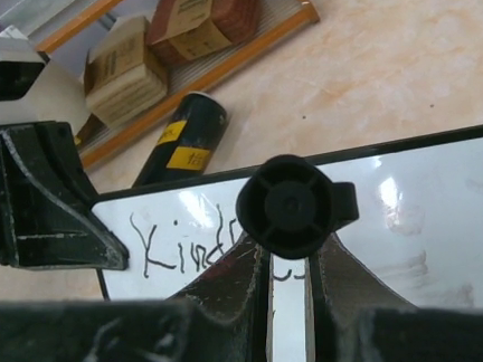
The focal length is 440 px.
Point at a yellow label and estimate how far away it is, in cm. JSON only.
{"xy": [187, 158], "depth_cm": 47.5}
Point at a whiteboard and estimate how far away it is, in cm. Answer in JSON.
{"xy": [460, 228], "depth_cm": 21.1}
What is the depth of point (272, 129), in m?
0.496
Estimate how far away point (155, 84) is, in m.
0.583
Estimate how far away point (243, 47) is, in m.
0.567
